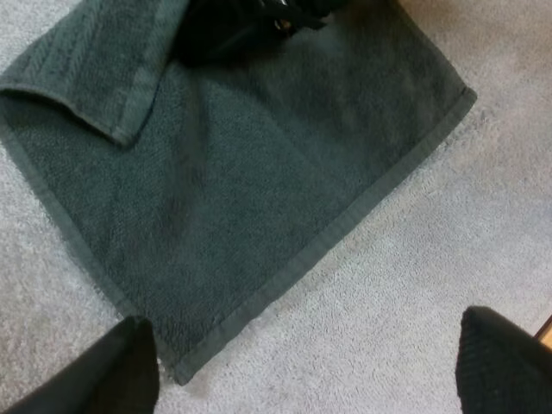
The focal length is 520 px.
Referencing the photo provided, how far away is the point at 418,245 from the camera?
1.150 ft

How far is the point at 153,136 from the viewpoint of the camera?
296 millimetres

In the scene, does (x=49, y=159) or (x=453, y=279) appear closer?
(x=49, y=159)

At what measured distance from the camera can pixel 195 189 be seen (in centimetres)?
29.9

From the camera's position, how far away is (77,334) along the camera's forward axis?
263 mm

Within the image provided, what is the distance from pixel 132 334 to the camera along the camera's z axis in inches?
3.09

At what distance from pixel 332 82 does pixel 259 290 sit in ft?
0.482

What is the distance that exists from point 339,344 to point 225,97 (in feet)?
0.535

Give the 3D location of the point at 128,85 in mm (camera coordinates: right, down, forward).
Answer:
(-89, -73, 297)

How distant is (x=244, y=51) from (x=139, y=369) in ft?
0.921

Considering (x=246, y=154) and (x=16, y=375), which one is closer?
(x=16, y=375)

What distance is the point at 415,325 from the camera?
0.336m

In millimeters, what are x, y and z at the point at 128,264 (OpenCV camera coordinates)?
(-84, 25, 278)

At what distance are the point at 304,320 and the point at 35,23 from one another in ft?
0.730

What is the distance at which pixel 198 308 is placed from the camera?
11.19 inches

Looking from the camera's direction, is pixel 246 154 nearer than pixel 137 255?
No

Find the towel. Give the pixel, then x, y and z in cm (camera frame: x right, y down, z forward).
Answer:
[242,191], at (-2.6, -1.5, 31.0)

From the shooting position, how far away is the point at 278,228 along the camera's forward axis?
1.023 ft
